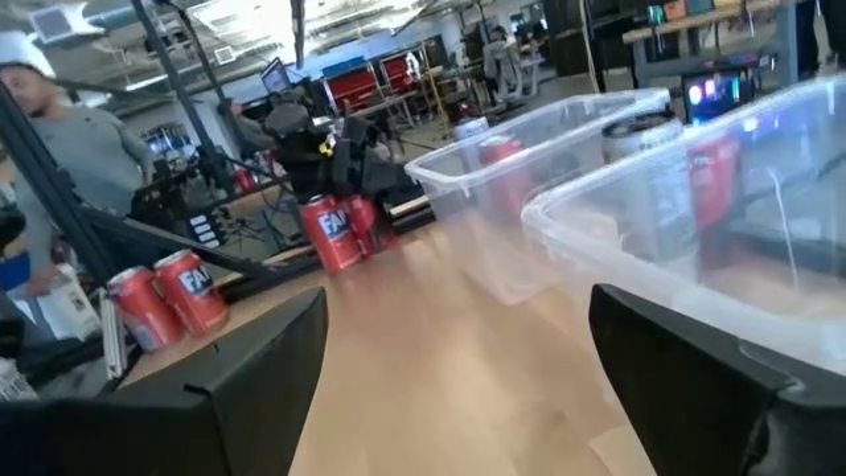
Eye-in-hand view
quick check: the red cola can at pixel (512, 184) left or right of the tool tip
right

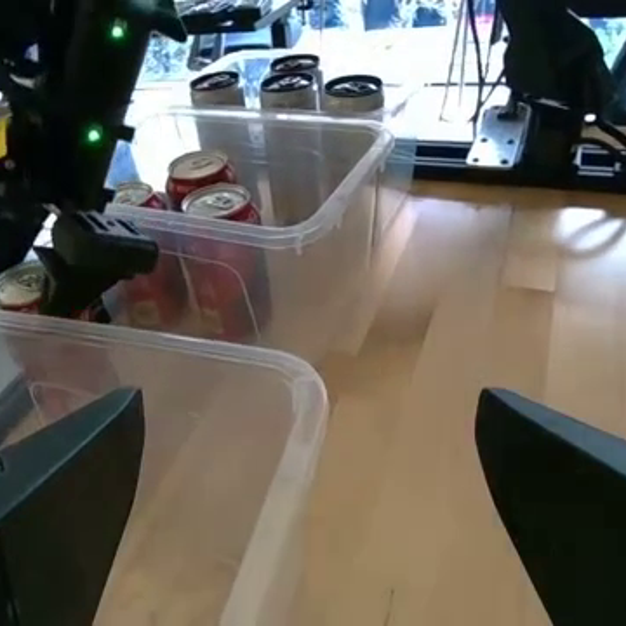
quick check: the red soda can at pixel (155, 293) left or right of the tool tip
left

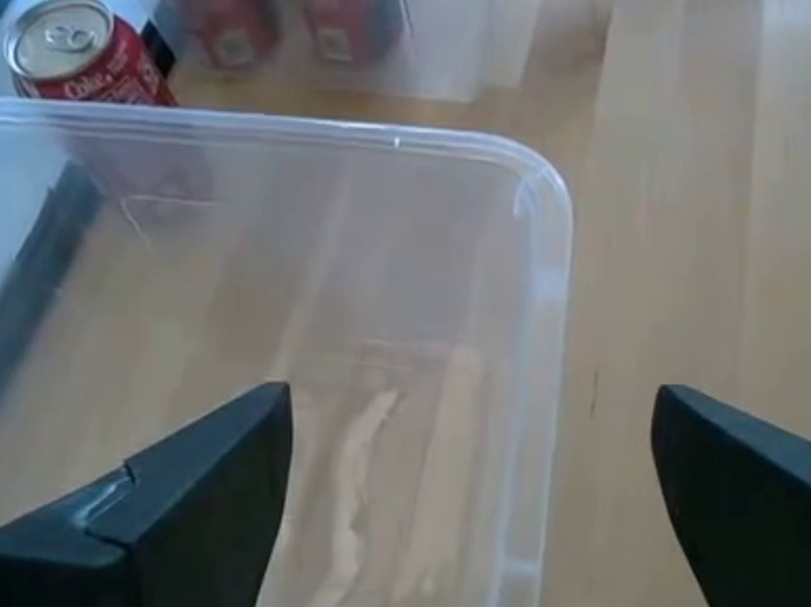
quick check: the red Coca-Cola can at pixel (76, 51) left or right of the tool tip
left

